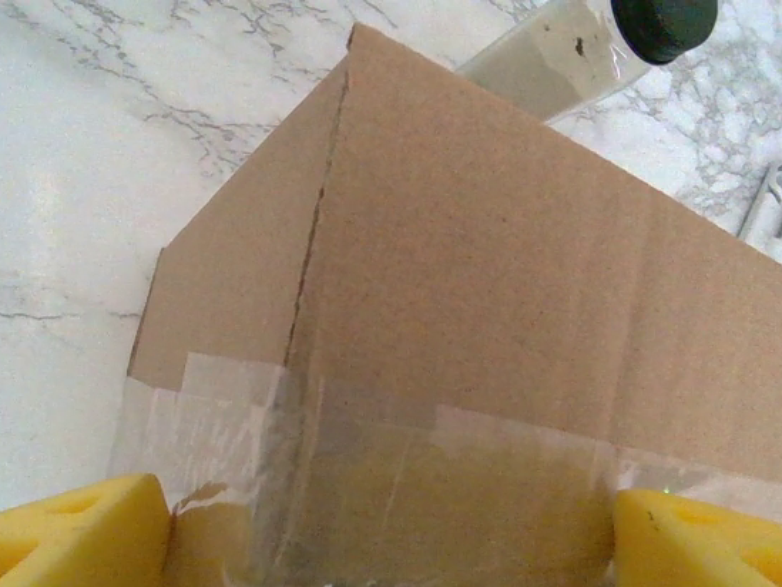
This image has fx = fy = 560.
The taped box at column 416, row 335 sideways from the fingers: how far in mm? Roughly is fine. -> The sideways correction needed to align the end effector with the taped box is 4 mm right.
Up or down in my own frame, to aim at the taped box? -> Aiming the end effector at the taped box requires, in the camera image, a move up.
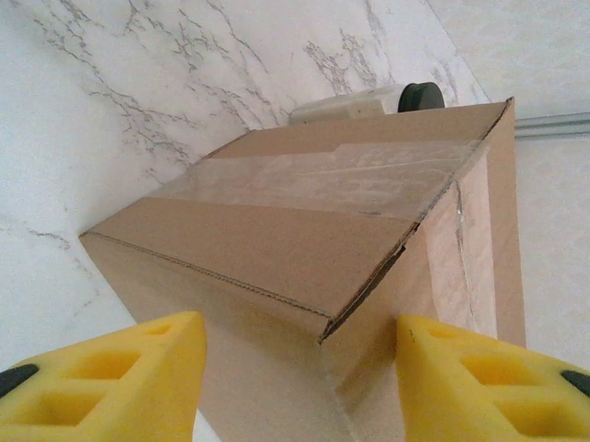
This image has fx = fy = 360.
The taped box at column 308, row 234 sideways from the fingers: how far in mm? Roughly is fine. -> The sideways correction needed to align the end effector with the taped box is 3 mm right.
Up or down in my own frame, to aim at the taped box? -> Aiming the end effector at the taped box requires, in the camera image, a move up.
